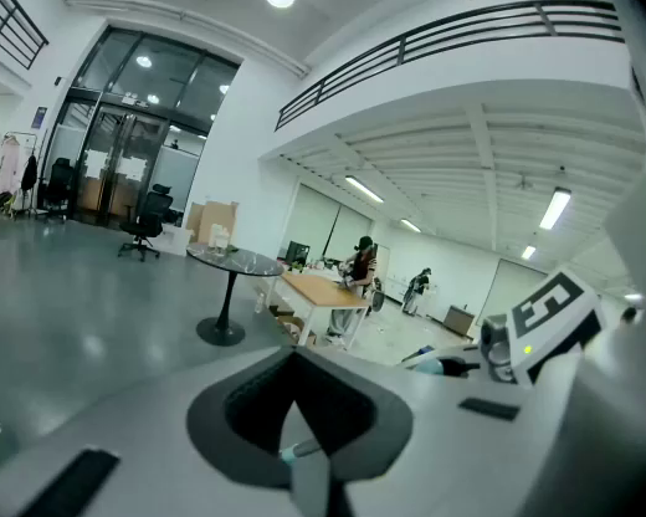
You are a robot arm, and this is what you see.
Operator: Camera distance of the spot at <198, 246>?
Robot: roughly 47.6 in
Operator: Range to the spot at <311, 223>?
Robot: roughly 201.6 in
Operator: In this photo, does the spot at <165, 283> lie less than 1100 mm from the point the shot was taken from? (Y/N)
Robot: N
